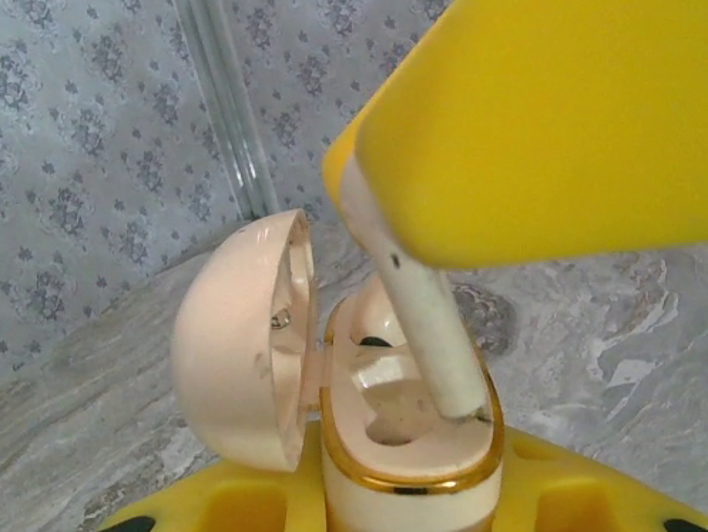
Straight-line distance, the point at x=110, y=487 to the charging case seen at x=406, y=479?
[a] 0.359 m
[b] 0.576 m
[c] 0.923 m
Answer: [a]
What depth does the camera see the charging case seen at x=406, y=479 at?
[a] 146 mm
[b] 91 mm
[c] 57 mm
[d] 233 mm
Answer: [c]
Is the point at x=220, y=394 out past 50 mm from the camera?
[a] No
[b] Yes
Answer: [b]
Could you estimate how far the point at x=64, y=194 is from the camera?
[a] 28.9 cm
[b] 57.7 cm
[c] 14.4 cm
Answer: [b]
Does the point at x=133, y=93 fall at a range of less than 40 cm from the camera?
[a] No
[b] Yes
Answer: [a]
